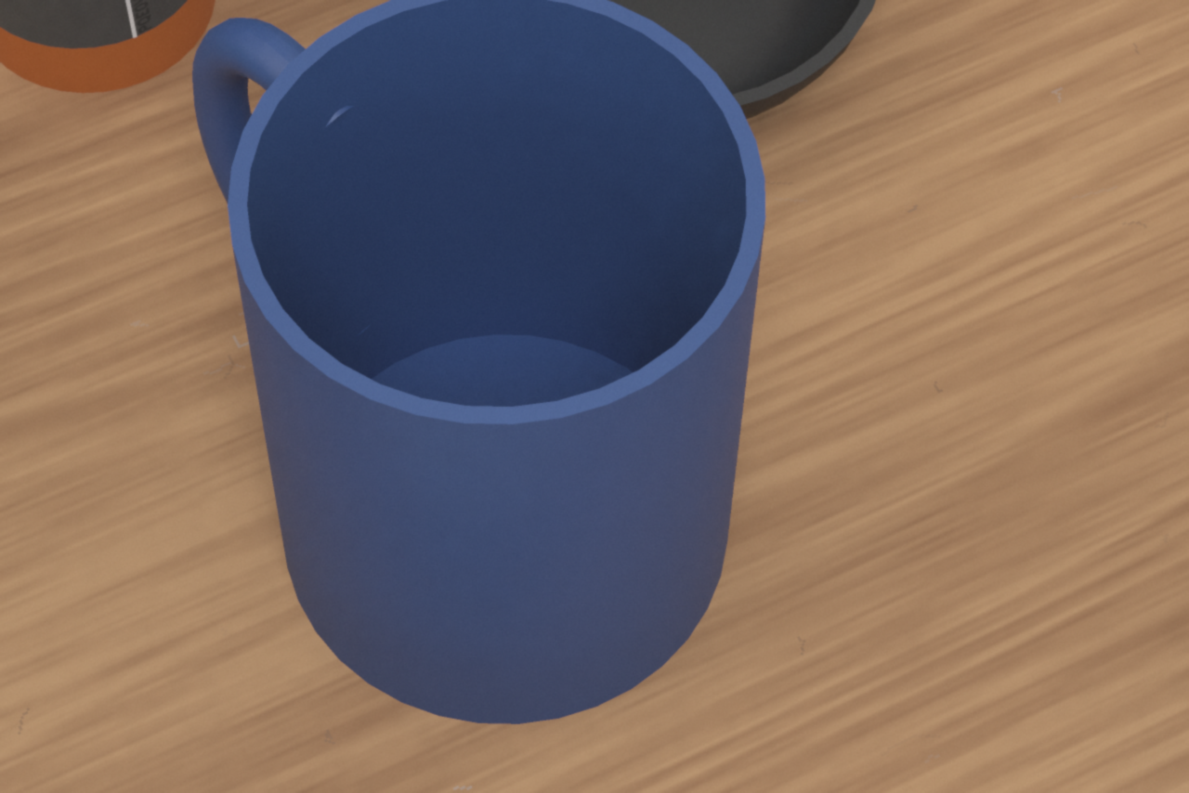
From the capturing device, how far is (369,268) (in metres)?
0.52

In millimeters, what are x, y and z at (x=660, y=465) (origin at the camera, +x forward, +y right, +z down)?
(451, 11, 11)

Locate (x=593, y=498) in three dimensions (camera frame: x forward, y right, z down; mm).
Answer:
(447, 0, 16)

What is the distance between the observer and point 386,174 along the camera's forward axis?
496 mm

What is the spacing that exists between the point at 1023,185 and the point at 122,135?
184mm

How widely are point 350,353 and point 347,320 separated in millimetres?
11

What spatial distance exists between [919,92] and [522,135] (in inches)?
4.88

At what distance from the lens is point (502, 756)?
1.678ft

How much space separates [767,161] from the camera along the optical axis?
579 mm

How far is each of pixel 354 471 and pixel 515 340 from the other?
10.9cm

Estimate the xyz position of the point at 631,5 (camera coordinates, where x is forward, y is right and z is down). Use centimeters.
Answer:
(59.4, 0.8, -8.2)

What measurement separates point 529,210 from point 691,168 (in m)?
0.05

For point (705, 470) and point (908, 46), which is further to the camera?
point (908, 46)

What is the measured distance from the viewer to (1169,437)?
547 mm

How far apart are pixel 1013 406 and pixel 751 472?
54mm

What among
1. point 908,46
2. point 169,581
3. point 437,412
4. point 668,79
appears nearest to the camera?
point 437,412

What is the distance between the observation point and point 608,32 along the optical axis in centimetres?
46.4

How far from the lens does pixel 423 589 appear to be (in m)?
0.47

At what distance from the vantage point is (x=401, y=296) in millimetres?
531

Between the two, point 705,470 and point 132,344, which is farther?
point 132,344

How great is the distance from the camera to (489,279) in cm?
53.5

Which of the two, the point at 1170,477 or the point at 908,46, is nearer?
the point at 1170,477

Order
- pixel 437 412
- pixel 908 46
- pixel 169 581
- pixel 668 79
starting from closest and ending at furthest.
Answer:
pixel 437 412 → pixel 668 79 → pixel 169 581 → pixel 908 46
